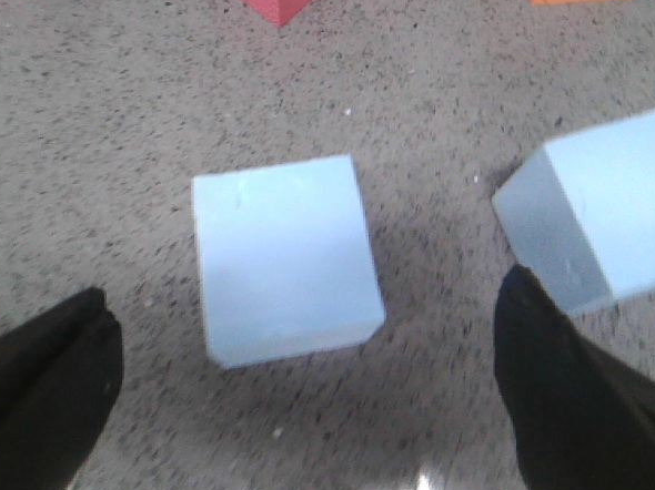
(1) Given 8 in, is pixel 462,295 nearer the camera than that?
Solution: no
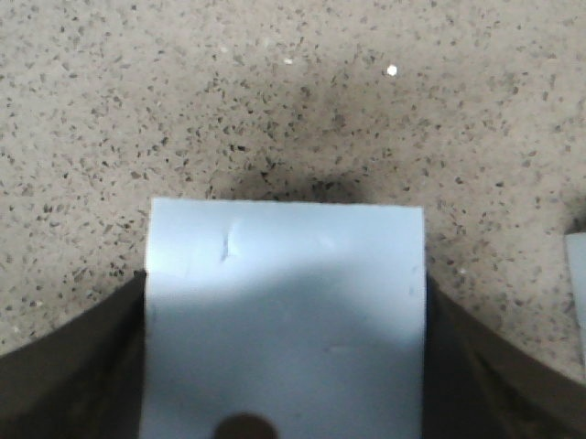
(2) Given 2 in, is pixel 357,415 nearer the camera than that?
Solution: no
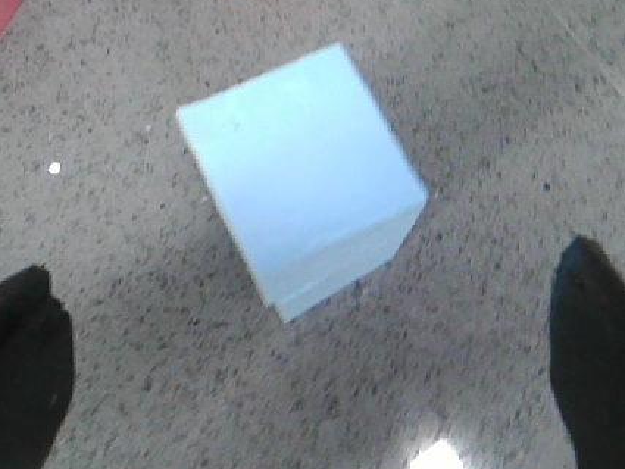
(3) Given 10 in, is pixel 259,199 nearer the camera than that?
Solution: yes
